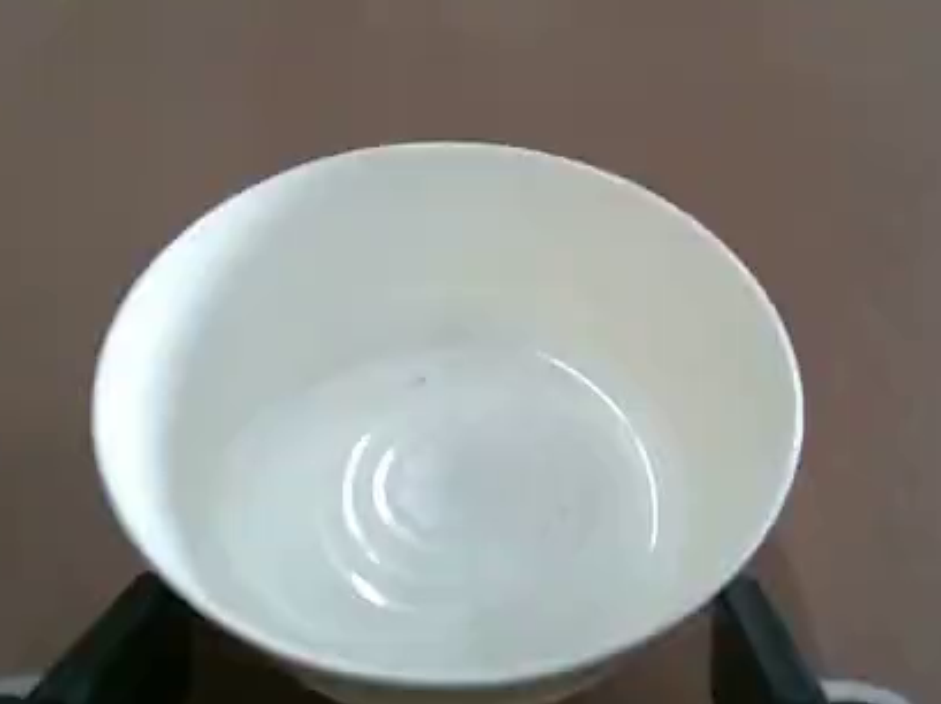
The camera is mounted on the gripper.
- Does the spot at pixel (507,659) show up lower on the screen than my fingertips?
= yes
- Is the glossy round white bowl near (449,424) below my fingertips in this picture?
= no
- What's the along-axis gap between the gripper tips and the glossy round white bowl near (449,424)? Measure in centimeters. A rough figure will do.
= 4
